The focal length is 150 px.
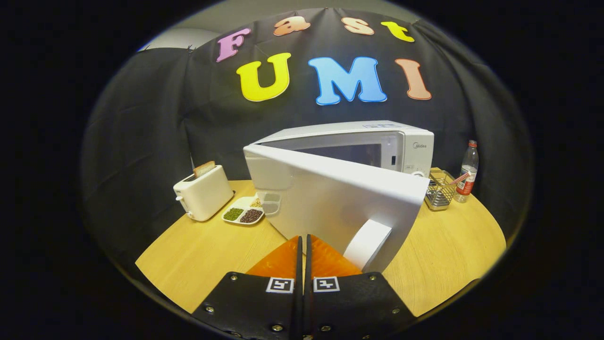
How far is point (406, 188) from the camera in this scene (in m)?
0.090

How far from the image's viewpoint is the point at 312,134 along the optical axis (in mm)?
288

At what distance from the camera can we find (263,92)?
64.1cm

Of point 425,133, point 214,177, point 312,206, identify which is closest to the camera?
point 312,206

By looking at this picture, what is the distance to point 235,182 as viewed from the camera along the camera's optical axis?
73.8cm

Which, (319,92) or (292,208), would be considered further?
(319,92)

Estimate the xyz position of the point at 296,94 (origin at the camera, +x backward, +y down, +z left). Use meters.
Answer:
(-0.629, -0.435, 0.046)

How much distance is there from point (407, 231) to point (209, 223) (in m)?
0.539

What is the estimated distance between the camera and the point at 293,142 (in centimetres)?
30.1

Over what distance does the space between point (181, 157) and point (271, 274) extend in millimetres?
991

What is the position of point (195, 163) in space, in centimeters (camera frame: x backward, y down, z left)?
(-83.1, -9.3, 73.3)

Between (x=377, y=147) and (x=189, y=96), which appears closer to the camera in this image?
(x=377, y=147)

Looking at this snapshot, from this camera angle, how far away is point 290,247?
11.7 cm

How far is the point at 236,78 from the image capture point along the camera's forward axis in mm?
614

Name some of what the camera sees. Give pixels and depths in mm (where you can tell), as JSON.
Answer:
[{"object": "food tray", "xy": [243, 212], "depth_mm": 458}, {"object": "microwave", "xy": [368, 146], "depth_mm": 282}, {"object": "toaster", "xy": [203, 192], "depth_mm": 433}, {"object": "wire basket", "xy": [440, 190]}, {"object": "worktop", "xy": [198, 255], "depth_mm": 279}, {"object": "handle", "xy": [367, 244], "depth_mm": 98}]

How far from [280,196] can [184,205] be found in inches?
16.20

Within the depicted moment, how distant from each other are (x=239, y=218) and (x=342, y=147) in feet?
1.234

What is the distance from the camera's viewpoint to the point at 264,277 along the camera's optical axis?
6.9 centimetres
